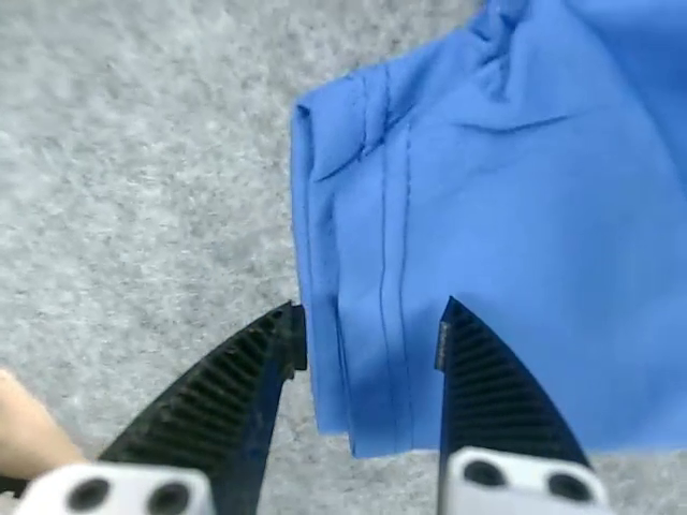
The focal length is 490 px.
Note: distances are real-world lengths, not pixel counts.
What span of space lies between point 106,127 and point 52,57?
17mm

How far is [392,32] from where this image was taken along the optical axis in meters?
0.104

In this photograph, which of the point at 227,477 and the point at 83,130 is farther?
the point at 83,130

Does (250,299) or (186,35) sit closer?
(186,35)

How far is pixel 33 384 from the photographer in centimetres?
14.7

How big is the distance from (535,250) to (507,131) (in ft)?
0.100

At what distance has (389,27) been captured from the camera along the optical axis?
0.338 ft

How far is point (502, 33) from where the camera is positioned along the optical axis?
10.4cm

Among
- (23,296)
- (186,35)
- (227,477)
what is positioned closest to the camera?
(227,477)

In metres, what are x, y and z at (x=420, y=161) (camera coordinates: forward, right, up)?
(0.114, 0.019, 0.021)

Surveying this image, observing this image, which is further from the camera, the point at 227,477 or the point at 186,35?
the point at 186,35

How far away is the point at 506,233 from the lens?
119mm

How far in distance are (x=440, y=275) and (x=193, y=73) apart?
74mm

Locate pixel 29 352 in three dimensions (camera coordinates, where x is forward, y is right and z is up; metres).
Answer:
(0.142, -0.089, -0.030)

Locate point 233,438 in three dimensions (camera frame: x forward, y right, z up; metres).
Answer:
(0.086, -0.018, -0.033)

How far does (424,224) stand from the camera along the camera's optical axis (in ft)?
0.390

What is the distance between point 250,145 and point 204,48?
22mm

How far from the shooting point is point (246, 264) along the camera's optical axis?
0.422 ft

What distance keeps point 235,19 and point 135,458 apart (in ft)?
0.281

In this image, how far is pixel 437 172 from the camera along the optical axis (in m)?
0.114

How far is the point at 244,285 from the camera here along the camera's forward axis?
132 millimetres

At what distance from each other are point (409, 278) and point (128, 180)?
7.3 cm

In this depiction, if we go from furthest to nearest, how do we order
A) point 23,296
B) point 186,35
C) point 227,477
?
point 23,296, point 186,35, point 227,477
